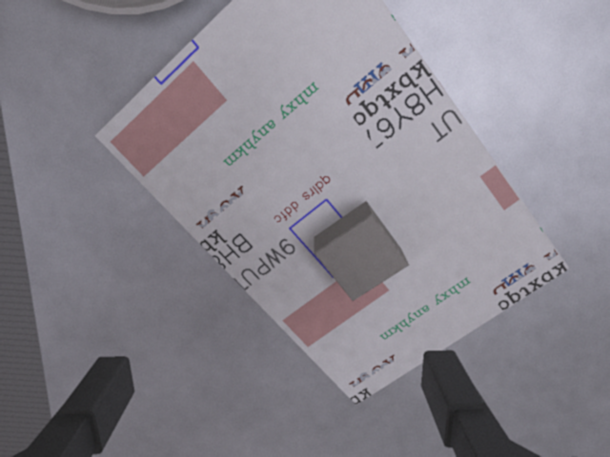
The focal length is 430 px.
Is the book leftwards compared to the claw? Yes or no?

no

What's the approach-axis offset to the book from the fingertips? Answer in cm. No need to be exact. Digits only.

13

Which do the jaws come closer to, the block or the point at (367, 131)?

block

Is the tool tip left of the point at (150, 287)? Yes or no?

no

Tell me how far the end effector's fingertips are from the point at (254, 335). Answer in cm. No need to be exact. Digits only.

19

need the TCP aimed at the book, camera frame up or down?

up

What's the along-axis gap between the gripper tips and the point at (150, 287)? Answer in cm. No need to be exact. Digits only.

16

